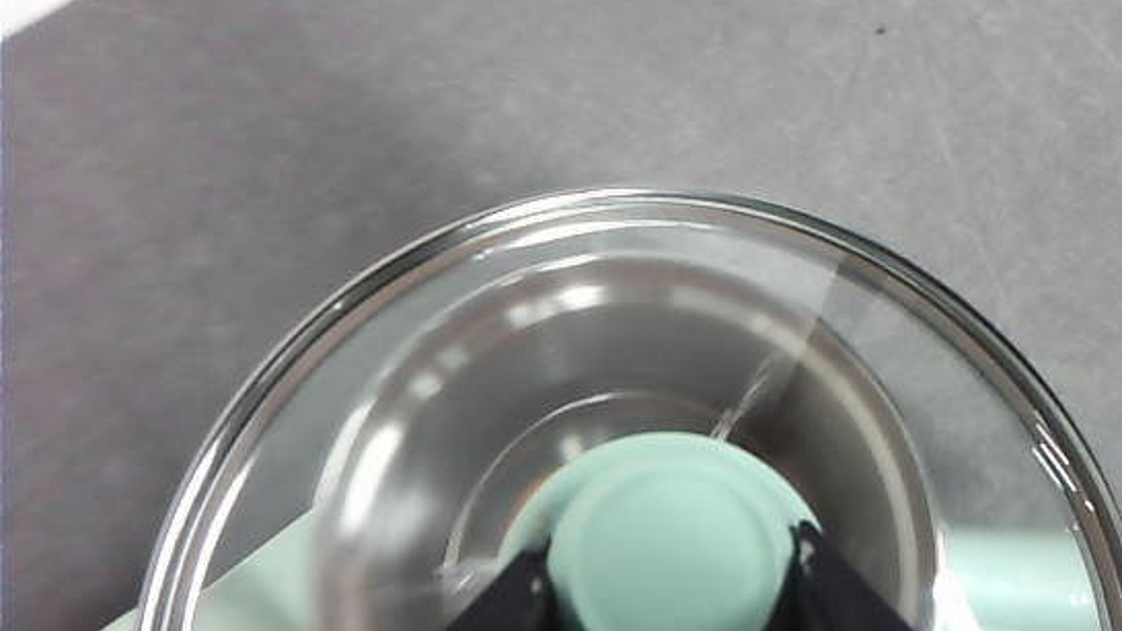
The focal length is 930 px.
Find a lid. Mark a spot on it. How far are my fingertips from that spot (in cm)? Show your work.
Where the fingertips would meet: pixel (680, 560), depth ≈ 12.3 cm
Lid: pixel (436, 416), depth ≈ 17.1 cm
Ahead = object depth - fingertip depth = 17.1 - 12.3 = 4.8 cm
Right of the fingertips ≈ -4.4 cm
Down from the fingertips ≈ -1.5 cm
Straight-line distance = √(ahead² + right² + down²) = √(4.8² + (-4.4)² + (-1.5)²) = 6.7 cm
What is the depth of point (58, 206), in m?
0.419
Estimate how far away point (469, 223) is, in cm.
17.0
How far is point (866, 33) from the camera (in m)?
0.476
